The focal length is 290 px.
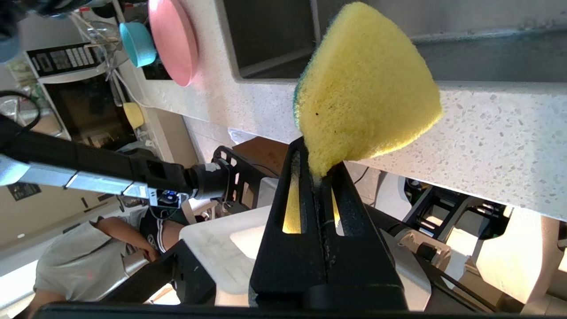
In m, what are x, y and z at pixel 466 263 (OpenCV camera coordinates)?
(0.775, 0.446, 1.187)

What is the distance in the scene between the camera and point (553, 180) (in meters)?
0.211

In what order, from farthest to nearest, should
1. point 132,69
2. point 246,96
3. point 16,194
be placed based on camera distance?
point 16,194 > point 132,69 > point 246,96

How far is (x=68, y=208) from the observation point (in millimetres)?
3228

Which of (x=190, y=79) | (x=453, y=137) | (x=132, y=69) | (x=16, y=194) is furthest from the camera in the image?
(x=16, y=194)

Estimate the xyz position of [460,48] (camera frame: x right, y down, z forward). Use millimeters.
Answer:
(224, -139, 356)

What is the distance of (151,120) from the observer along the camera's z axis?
4.194 feet

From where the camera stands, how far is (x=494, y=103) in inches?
8.76

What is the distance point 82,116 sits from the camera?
1253mm

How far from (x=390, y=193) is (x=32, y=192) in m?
3.632

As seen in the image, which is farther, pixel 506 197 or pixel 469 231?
pixel 469 231

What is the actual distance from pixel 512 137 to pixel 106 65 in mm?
1167

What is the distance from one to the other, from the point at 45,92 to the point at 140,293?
123.4cm

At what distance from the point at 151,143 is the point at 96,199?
2645mm

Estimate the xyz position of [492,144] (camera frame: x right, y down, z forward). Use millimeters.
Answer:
(174, -12, 234)

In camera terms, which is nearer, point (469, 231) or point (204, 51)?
point (204, 51)

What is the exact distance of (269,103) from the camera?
0.465 m

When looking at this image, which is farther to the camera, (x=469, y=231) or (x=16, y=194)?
(x=16, y=194)

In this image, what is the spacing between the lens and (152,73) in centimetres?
91.1

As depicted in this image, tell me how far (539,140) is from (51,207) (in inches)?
160.36

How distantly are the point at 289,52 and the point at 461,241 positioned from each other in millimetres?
1088

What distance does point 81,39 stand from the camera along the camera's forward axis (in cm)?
118.0

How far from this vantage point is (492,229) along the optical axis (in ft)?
3.083
